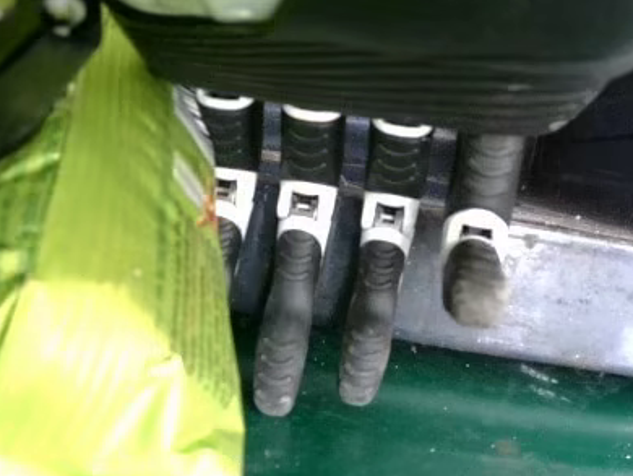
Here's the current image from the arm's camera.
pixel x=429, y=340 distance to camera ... 5.9 inches
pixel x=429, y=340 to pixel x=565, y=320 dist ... 1.4 inches
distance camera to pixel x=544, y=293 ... 5.5 inches
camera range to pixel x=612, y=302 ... 5.4 inches
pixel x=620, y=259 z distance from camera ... 5.3 inches
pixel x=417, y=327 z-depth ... 5.9 inches
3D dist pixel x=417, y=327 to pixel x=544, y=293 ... 1.3 inches
